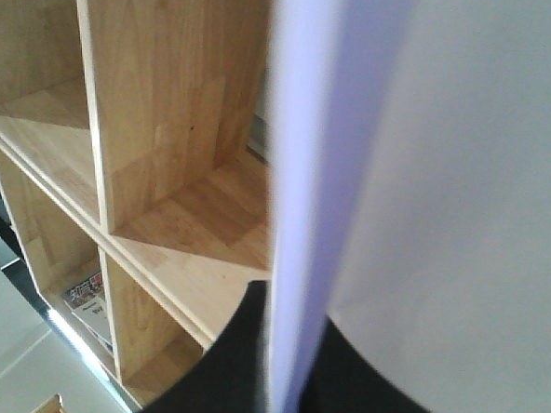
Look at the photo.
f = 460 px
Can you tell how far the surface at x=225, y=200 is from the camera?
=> I'd say 75.7 cm.
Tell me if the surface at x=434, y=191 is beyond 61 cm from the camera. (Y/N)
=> N
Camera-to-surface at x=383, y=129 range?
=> About 29.5 cm.
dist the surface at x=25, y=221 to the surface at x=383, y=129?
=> Estimated: 94.7 cm.
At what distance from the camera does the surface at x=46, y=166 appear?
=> Somewhere near 72.8 cm.
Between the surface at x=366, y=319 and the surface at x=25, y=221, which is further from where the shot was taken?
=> It's the surface at x=25, y=221.
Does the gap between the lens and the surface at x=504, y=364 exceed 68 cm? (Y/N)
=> N
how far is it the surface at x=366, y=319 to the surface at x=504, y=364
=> Best guess: 10.3 cm.
